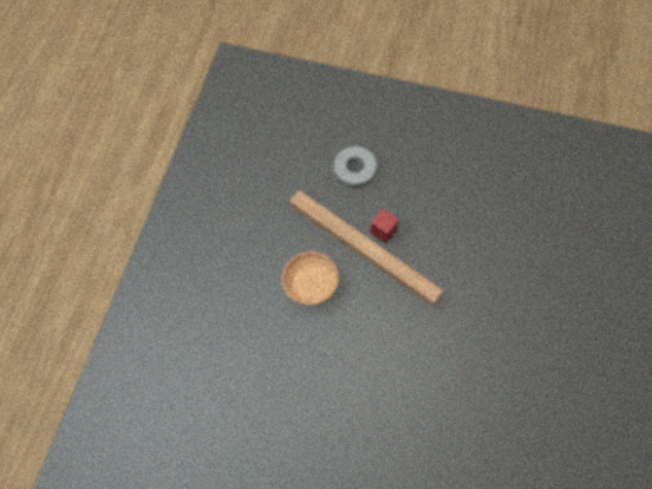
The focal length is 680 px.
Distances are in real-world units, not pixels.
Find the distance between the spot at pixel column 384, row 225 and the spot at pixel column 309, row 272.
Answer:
roughly 141 mm
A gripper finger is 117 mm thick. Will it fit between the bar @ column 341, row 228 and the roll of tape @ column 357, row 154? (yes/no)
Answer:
no
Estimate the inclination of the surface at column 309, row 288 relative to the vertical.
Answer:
roughly 89 degrees
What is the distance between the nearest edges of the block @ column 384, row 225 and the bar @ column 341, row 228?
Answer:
roughly 19 mm
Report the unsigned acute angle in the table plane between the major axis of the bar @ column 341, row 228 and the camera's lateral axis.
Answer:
roughly 39 degrees
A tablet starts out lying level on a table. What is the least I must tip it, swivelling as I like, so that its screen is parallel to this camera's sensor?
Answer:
roughly 24 degrees
